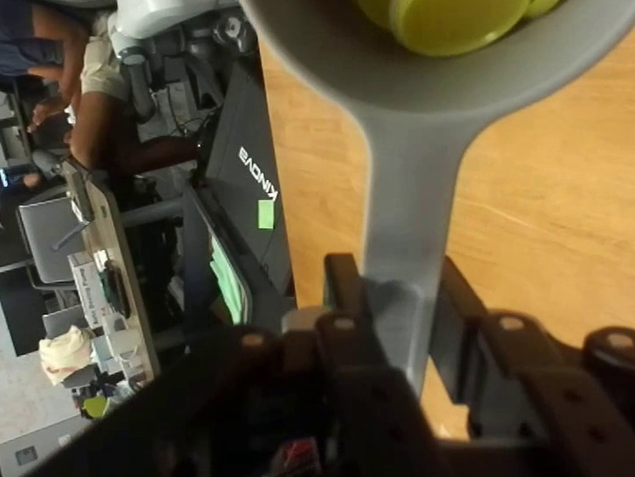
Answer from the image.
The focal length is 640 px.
Q1. How far off is point (47, 238) from whoever took this picture? I need it in feet.
A1. 10.7

Q2. Estimate the camera's range to point (394, 459). I need it in feet.
A2. 0.3

Q3. How far is point (120, 26) from me, looking through this camera? I need it in feet.
A3. 6.2

Q4. Find out if point (226, 181) is farther than 3 feet from the camera
Return a boolean.
A4. true

